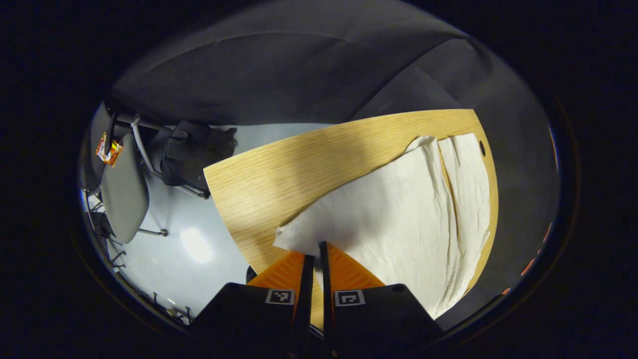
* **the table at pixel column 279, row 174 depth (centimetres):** 15.1
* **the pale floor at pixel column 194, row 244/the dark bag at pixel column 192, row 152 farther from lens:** pale floor
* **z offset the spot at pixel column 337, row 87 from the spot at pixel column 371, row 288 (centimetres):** 44.3
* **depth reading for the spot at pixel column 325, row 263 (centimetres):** 10.9
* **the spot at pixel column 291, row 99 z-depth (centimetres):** 59.9
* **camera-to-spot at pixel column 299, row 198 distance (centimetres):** 15.5
